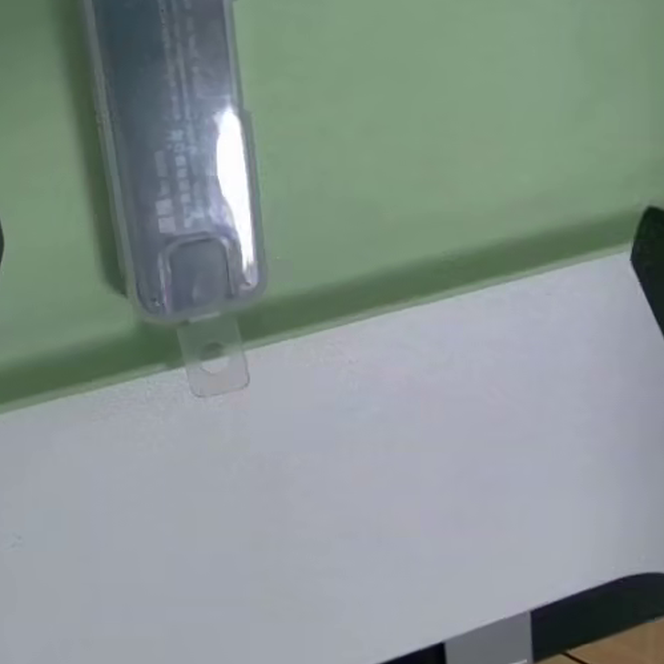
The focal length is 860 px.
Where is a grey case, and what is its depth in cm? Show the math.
Pixel: (165, 49)
Endpoints: (90, 55), (234, 38)
Apparent size = √((234 - 90)² + (55 - 38)²) = 145 px
True size ≈ 3.3 cm
Depth = focal length · true size / apparent size = 860 · 3.3 / 145 = 19.6 cm
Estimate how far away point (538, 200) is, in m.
0.257
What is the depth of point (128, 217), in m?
0.208
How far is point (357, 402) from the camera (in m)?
0.264
